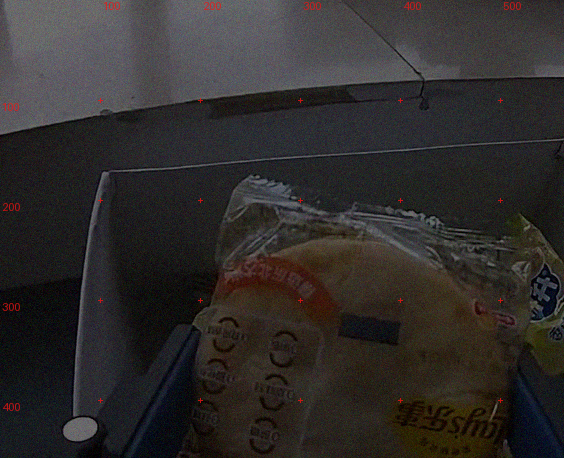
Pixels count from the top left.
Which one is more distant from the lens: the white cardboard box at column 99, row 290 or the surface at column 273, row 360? The white cardboard box at column 99, row 290
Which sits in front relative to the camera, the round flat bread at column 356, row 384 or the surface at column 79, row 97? The round flat bread at column 356, row 384
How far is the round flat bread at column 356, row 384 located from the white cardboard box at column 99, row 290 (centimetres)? 14 cm
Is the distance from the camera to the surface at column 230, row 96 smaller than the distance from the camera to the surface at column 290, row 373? No
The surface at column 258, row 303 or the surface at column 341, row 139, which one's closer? The surface at column 258, row 303
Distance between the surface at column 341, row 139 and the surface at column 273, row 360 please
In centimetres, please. 23 cm
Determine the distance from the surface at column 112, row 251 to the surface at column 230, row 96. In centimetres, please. 11 cm
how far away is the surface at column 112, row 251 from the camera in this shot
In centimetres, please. 24 cm
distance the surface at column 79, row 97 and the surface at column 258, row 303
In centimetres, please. 23 cm
